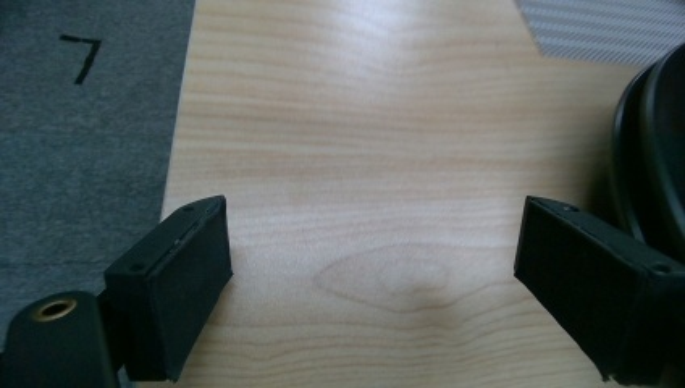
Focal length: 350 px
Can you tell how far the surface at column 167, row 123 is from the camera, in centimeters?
Approximately 89.8 centimeters.

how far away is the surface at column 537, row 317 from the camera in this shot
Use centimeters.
Its depth is about 11.8 centimeters.

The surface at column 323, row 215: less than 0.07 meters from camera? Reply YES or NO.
NO

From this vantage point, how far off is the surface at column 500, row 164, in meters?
Its depth is about 0.146 meters.

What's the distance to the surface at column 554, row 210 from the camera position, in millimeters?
Roughly 83 millimeters.

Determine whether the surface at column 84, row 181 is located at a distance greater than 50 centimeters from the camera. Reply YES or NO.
YES

